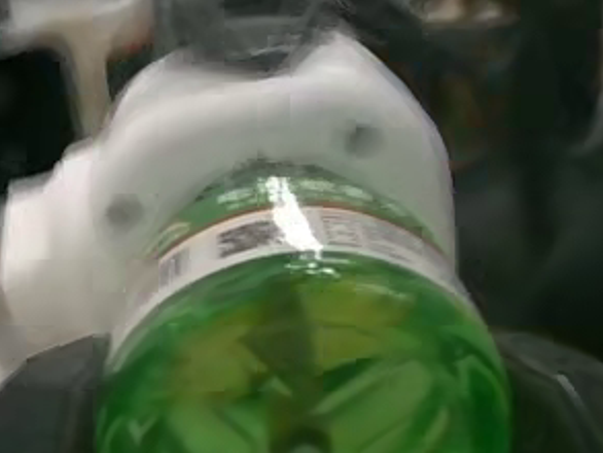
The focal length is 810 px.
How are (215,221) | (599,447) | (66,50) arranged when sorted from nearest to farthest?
(599,447) < (215,221) < (66,50)

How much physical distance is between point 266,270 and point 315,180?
0.089 feet

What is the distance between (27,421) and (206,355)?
0.059 ft

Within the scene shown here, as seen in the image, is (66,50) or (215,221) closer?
(215,221)

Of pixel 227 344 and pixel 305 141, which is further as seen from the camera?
pixel 305 141

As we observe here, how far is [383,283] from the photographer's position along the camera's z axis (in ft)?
0.26

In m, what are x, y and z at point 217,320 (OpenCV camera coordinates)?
(-0.008, 0.009, 0.078)

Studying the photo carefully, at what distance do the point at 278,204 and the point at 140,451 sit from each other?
3.4 centimetres

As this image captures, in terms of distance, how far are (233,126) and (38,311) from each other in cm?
4.3

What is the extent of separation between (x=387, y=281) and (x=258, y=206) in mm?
24

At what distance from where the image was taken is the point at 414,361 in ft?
0.26

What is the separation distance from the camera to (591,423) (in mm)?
73

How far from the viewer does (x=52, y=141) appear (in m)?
0.20

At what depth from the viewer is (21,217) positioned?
0.431ft

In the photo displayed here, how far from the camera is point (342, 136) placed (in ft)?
0.37

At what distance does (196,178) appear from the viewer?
11.1 centimetres

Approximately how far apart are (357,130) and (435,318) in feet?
0.13

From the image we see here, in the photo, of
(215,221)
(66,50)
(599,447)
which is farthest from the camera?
(66,50)

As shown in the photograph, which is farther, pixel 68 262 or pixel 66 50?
pixel 66 50

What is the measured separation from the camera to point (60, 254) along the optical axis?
0.12 metres

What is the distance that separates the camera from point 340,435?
0.08m

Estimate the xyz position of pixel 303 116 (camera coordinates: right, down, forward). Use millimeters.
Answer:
(0, -15, 112)

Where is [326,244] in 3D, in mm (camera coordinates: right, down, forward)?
(2, 2, 86)
